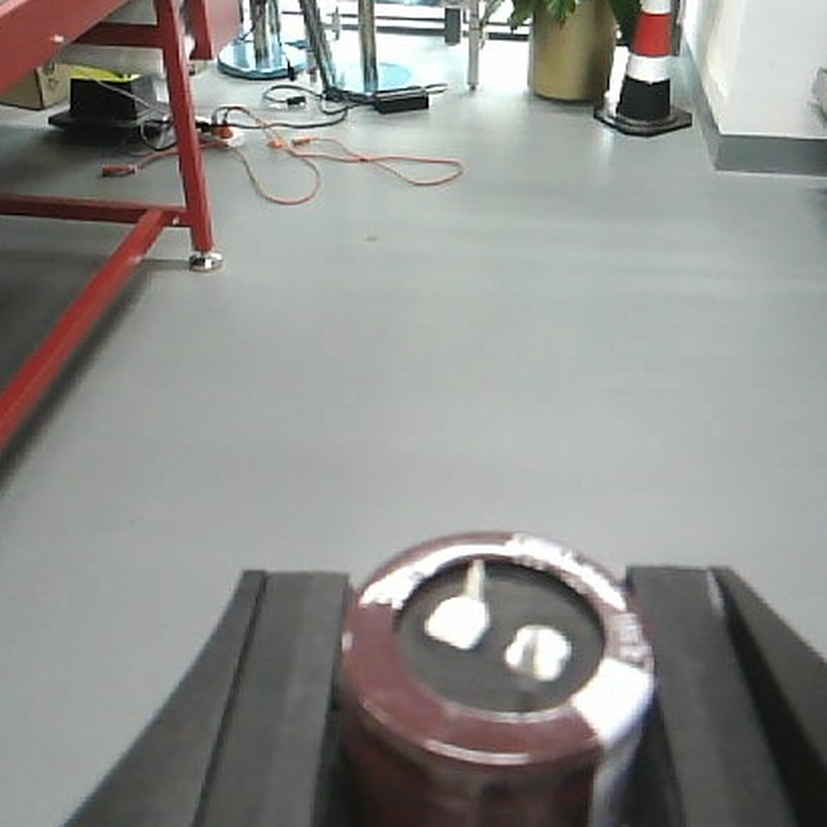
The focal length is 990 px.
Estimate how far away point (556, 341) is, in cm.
213.0
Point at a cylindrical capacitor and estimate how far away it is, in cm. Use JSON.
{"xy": [500, 675], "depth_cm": 9.3}
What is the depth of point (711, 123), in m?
2.993
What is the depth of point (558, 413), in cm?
191.7
